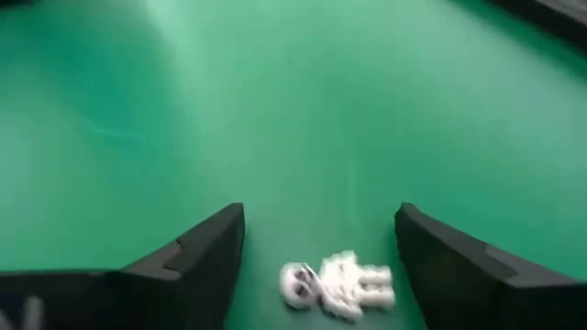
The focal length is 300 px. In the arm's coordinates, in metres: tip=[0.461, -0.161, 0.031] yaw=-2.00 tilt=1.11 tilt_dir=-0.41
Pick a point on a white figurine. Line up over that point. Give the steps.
White figurine: pixel (337, 285)
Going straight down, the gripper lands at: (324, 225)
Gap right in the image ≈ 0.003 m
Gap up in the image ≈ -0.022 m
Image right, in the arm's axes = (cos(yaw), sin(yaw)) = (cos(-2.00), sin(-2.00)) = (-0.416, -0.909)
Image up, in the arm's axes = (-sin(yaw), cos(yaw)) = (0.909, -0.416)
Move = gap right × image right + gap up × image up = 0.003 × (-0.416, -0.909) + (-0.022) × (0.909, -0.416) = (-0.021, 0.006) m
Target = tip + move = (0.461, -0.161) + (-0.021, 0.006) = (0.440, -0.155) m
Distance to move = √((-0.021)² + 0.006²) = 0.022 m
Lined up to begin with (within 0.02 m)? 0.022 ≥ 0.02, so no
